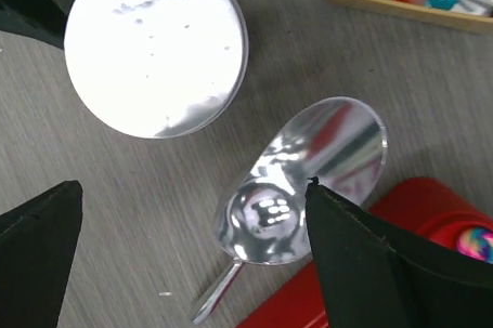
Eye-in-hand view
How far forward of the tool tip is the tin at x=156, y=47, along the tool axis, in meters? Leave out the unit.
0.070
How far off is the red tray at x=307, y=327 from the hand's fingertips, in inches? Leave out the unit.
5.0
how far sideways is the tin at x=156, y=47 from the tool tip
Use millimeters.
17 left
